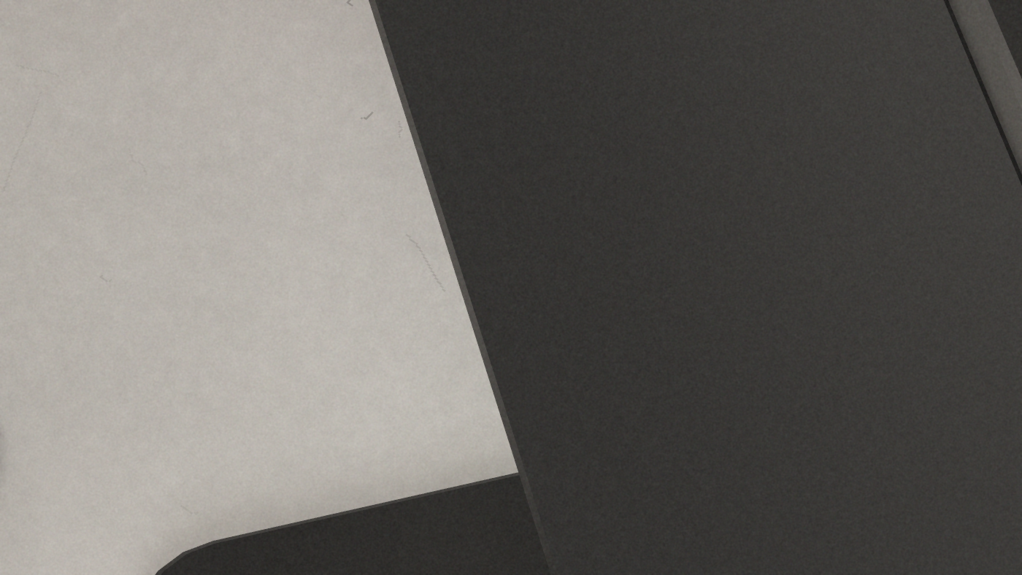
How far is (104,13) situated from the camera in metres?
1.061

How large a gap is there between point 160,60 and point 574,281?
37.1 cm

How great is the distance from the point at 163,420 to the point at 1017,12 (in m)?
0.587

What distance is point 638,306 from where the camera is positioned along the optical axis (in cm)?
64.9

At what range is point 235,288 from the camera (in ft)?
3.319

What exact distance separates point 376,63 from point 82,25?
0.082m

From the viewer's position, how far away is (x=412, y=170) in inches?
40.70

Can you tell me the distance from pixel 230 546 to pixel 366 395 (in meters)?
0.061

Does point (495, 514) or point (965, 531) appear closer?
point (965, 531)

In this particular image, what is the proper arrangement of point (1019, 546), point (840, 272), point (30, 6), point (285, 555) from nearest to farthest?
point (1019, 546), point (840, 272), point (285, 555), point (30, 6)

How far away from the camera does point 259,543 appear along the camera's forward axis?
958mm

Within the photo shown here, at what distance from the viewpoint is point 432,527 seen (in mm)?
961

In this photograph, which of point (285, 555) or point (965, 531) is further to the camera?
point (285, 555)

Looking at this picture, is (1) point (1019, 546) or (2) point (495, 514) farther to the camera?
(2) point (495, 514)

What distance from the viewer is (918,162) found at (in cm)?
46.0

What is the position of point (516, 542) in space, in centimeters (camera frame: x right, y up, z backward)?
(0.1, -6.3, -95.9)

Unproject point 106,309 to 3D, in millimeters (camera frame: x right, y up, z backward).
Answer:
(-105, -6, -1007)

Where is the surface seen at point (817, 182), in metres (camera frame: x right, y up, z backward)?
(0.040, 0.014, -0.510)

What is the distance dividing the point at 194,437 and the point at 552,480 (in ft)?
0.755

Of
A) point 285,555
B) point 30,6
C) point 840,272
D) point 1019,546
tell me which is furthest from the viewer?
point 30,6

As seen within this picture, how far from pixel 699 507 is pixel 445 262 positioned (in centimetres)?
38.9

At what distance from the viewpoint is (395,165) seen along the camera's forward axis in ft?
3.394

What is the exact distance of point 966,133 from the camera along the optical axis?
0.438m
